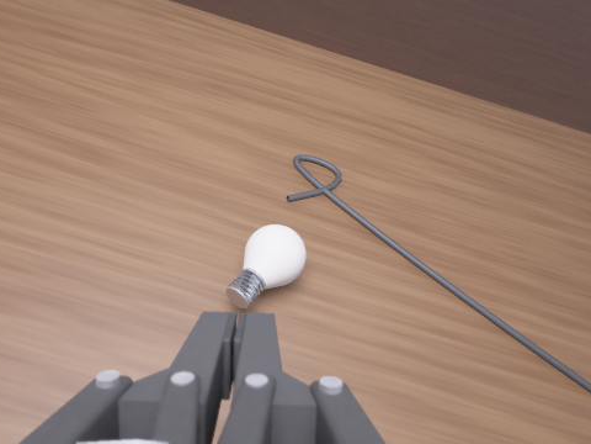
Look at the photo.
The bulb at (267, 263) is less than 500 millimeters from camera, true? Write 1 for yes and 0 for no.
1
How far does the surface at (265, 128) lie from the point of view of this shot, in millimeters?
Close to 374 millimeters.
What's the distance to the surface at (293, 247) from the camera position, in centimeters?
It's roughly 26.5 centimeters from the lens.
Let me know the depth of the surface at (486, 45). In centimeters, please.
Roughly 229.7 centimeters from the viewpoint.
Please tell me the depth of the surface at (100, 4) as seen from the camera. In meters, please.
Estimated at 0.424 meters.
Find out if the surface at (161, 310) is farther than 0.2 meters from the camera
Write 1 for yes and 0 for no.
1
